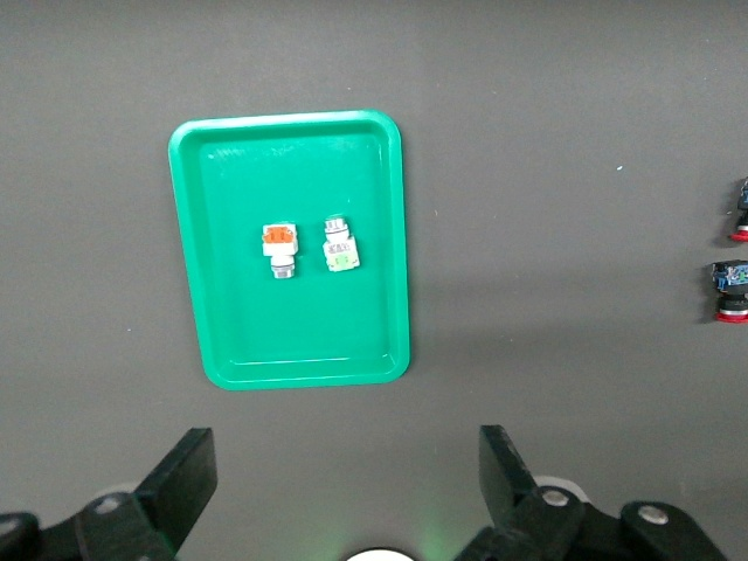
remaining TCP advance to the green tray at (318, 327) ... 16.8in
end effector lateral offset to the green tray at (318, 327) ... left by 2.7in
